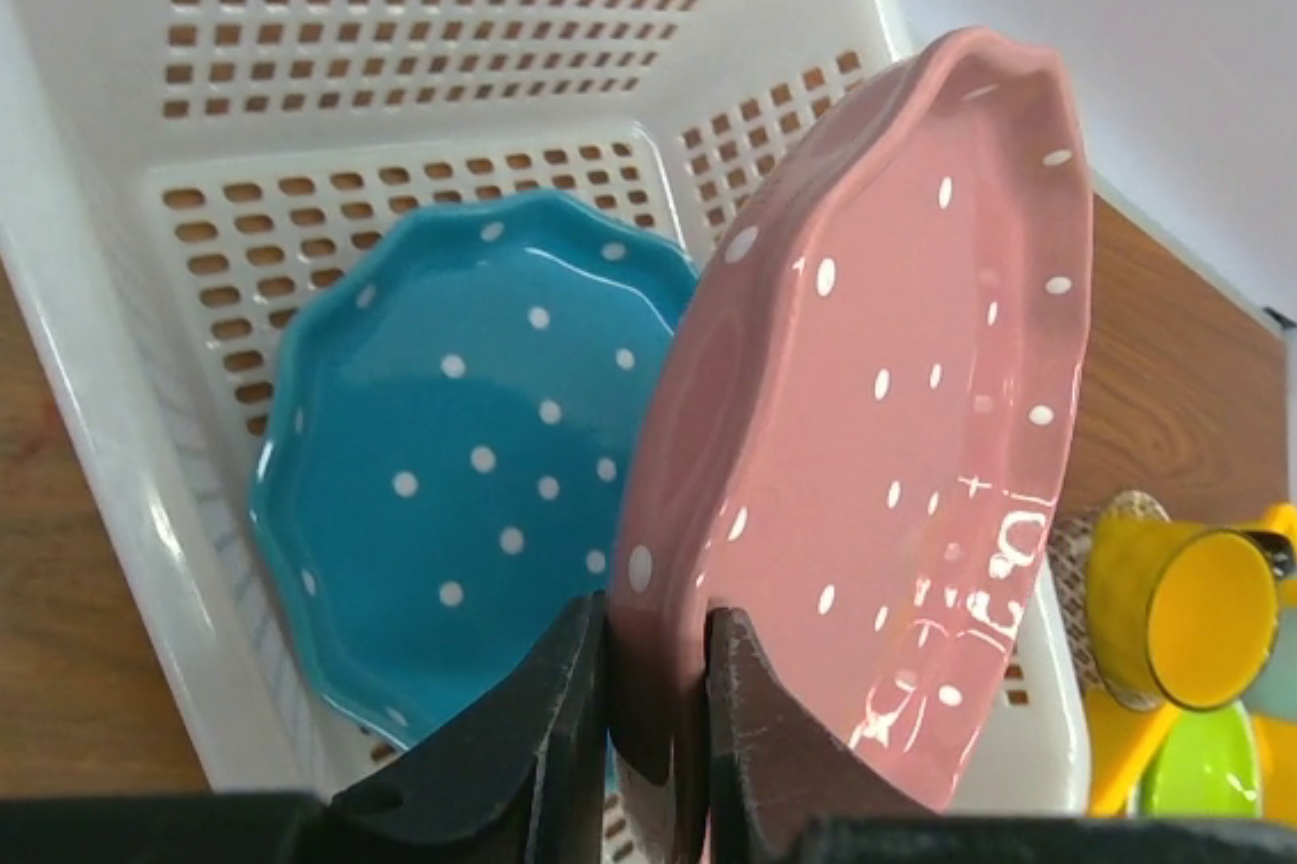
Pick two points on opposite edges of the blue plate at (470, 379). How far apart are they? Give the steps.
Real size ≈ 17.0 cm
Opposite edges: (364, 722), (524, 196)
Size in pixels = √((524 − 364)² + (722 − 196)²) = 550 px
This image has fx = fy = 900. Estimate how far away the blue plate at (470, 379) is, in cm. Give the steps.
Depth = focal length × real size ÷ size in pixels = 900 × 17.0 ÷ 550 = 27.8 cm
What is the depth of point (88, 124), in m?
0.212
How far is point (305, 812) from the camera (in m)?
0.036
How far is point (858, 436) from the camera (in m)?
0.182
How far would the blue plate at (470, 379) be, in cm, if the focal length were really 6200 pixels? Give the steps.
Depth = focal length × real size ÷ size in pixels = 6200 × 17.0 ÷ 550 = 191.6 cm
